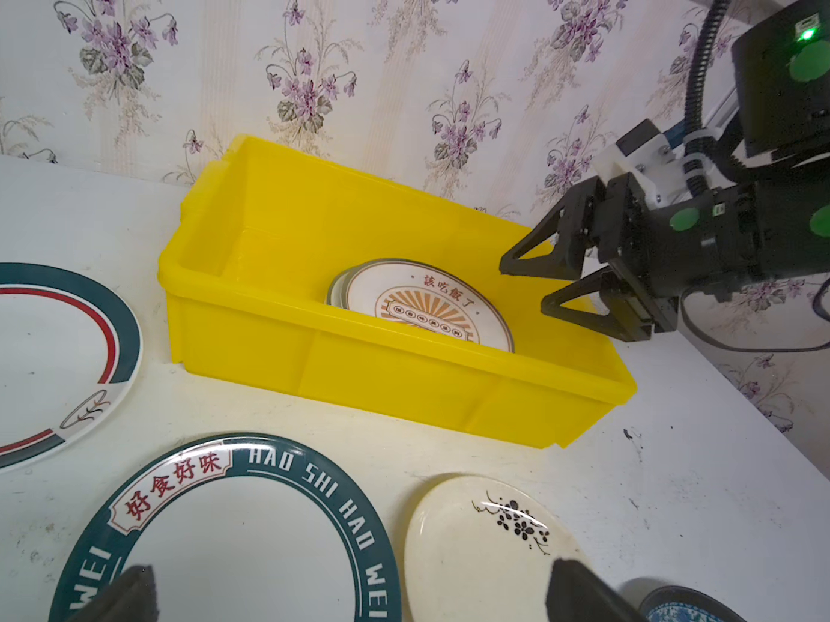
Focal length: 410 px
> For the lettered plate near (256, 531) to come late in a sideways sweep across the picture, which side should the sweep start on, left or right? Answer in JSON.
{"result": "right"}
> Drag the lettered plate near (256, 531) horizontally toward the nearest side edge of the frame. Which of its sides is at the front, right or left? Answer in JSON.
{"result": "left"}
